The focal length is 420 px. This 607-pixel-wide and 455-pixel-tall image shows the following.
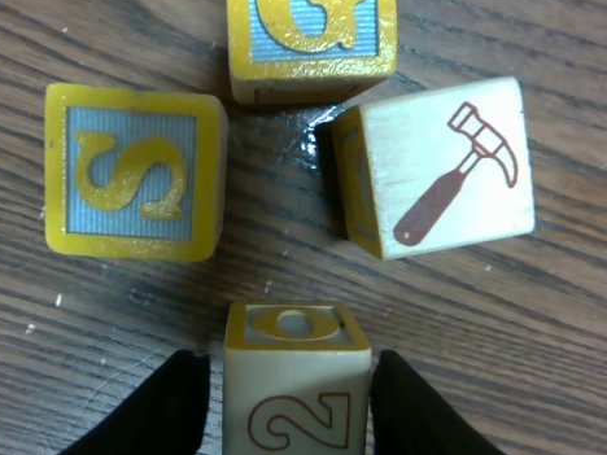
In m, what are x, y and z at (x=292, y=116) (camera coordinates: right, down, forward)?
(-0.003, -0.028, 0.104)

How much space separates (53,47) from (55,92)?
37 mm

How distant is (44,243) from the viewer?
0.101 metres

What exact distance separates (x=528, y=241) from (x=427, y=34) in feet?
0.199

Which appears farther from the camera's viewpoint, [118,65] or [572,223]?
[572,223]

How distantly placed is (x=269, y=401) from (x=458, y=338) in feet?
0.204

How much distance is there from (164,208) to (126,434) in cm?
3.7

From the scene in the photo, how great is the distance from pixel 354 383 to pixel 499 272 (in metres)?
0.058

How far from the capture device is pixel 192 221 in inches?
2.97

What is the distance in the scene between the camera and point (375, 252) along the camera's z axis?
0.085m

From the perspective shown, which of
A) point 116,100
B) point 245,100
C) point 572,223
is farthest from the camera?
point 572,223

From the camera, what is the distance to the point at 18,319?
0.103m

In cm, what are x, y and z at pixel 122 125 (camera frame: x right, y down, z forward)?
(-3.1, -1.8, 7.1)

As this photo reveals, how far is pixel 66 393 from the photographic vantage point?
10.7 cm

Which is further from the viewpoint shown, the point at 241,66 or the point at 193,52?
the point at 193,52

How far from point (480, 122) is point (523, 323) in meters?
0.068

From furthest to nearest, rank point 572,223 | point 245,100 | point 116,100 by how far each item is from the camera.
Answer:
point 572,223 > point 245,100 > point 116,100

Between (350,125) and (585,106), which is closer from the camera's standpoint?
(350,125)

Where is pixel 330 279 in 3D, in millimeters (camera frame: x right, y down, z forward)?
(7, 14, 112)

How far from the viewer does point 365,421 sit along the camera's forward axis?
85mm

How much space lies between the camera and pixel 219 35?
0.099 meters

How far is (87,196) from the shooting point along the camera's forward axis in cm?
7.2

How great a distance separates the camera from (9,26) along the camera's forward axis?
9.3 cm
